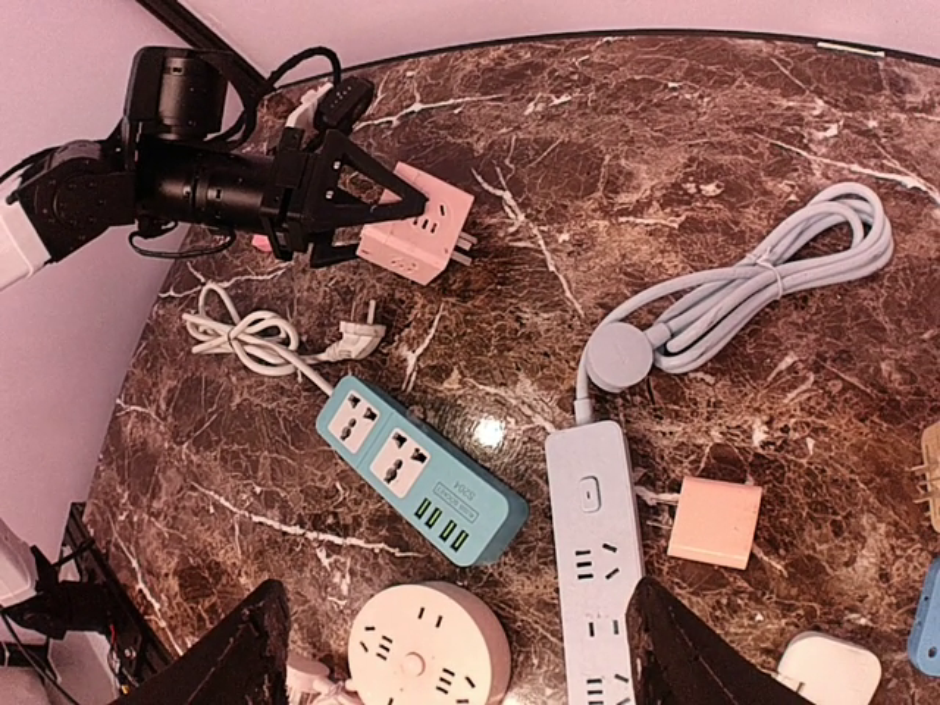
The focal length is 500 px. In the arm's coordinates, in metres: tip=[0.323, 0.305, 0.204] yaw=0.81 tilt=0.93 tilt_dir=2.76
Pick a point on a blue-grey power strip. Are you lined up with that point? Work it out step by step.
Blue-grey power strip: pixel (601, 564)
Spot straight below the gripper: (607, 570)
Offset right in the image: about -0.003 m
Offset up in the image: about 0.003 m
Image right, in the arm's axes = (cos(yaw), sin(yaw)) = (cos(0.81), sin(0.81)) = (0.689, 0.724)
Image up, in the arm's axes = (-sin(yaw), cos(yaw)) = (-0.724, 0.689)
Move = offset right * image right + offset up * image up = -0.003 * (0.689, 0.724) + 0.003 * (-0.724, 0.689) = (-0.004, 0.000) m
Target = tip + move = (0.323, 0.305) + (-0.004, 0.000) = (0.319, 0.305) m
Distance to move = sqrt((-0.004)^2 + 0.000^2) = 0.004 m
Lined up (within 0.02 m)? 0.004 < 0.02, so yes
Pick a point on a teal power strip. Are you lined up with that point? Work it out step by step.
Teal power strip: pixel (419, 467)
Spot straight below the gripper: (607, 570)
Offset right in the image: about -0.109 m
Offset up in the image: about 0.064 m
Image right, in the arm's axes = (cos(yaw), sin(yaw)) = (cos(0.81), sin(0.81)) = (0.689, 0.724)
Image up, in the arm's axes = (-sin(yaw), cos(yaw)) = (-0.724, 0.689)
Move = offset right * image right + offset up * image up = -0.109 * (0.689, 0.724) + 0.064 * (-0.724, 0.689) = (-0.121, -0.035) m
Target = tip + move = (0.323, 0.305) + (-0.121, -0.035) = (0.202, 0.270) m
Distance to move = sqrt((-0.121)^2 + (-0.035)^2) = 0.126 m
Lined up (within 0.02 m)? 0.126 >= 0.02, so no
